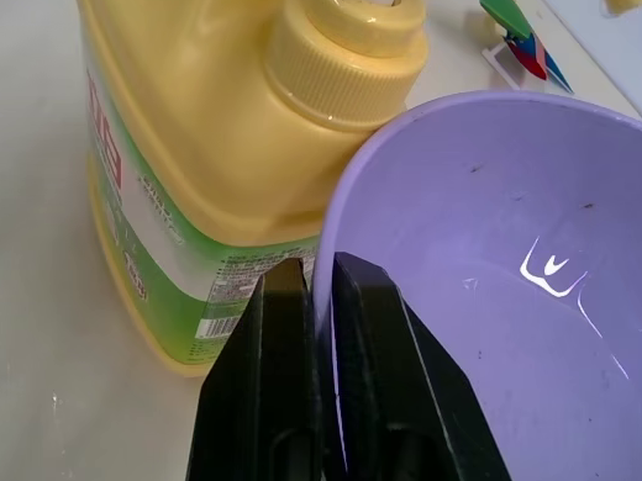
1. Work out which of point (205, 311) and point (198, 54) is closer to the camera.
Point (198, 54)
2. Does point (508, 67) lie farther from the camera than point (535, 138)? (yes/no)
Yes
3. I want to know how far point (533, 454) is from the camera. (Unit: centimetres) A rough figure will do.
Roughly 13 centimeters
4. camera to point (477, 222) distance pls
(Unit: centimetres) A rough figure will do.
Roughly 14 centimeters
